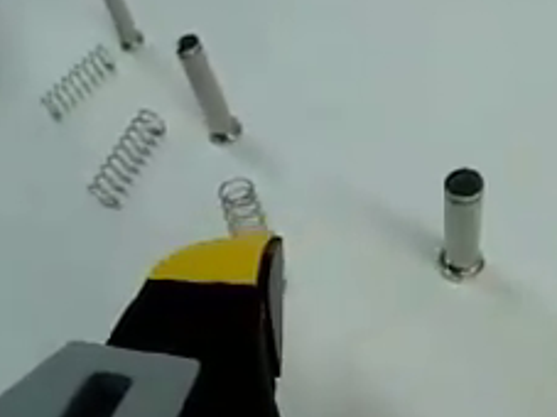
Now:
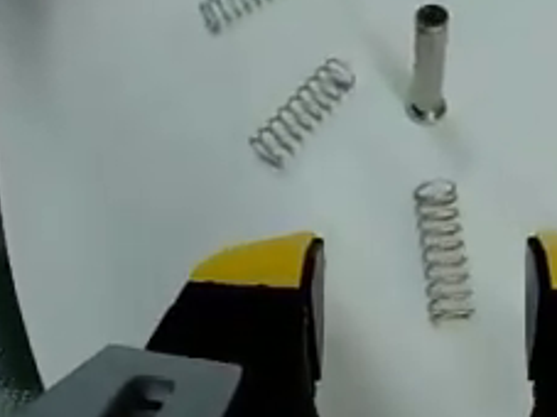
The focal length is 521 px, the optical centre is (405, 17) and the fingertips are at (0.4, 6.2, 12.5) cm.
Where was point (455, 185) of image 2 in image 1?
[252, 186]
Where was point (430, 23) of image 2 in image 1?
[187, 50]
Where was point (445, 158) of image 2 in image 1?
[246, 168]
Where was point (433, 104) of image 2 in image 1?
[227, 126]
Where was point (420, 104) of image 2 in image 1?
[218, 129]
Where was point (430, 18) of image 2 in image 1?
[187, 46]
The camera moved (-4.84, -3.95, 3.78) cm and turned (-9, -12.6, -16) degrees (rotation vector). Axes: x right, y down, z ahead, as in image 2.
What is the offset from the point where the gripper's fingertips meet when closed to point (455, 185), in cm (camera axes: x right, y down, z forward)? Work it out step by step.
Match in image 1: (252, 186)
Lens distortion: significant, but it mostly cancels in the depth
With the camera's turn undone = (252, 186) rotated by (9, 12.6, 16) degrees = (346, 65)
Disparity in y = 65 − 185 = -120 px
Pixels from centre = 65 − 17 = 48 px
Depth = (focal length × move down − pixels from centre × move ahead) / disparity = (521 × (-3.95) − 48 × 3.78) / (-120) = (-2057.95 − 181.44) / (-120) = -2239.39 / (-120) = 18.7 cm
Right of the camera ≈ 1.8 cm
Down from the camera ≈ 6.3 cm
From the fingertips = (right, down, depth) − fingertips = (1.8, 6.3, 18.7) − (0.4, 6.2, 12.5) = (1.4, 0.1, 6.2) cm
Would the fingertips close on that exact spot? no
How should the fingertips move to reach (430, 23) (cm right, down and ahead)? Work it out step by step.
Match in image 1: (187, 50)
Lens distortion: too large to triangulate
Depth ≈ 17.6 cm
Right of the camera = (x − centre x) × depth / focal length = (430 − 405) × 17.6 / 521 = 0.8 cm
Down from the camera = (y − centre y) × depth / focal length = (23 − 17) × 17.6 / 521 = 0.2 cm
From the fingertips = (right, down, depth) − fingertips = (0.8, 0.2, 17.6) − (0.4, 6.2, 12.5) = (0.4, -6.0, 5.1) cm
Would the fingertips close on that exact spot? no
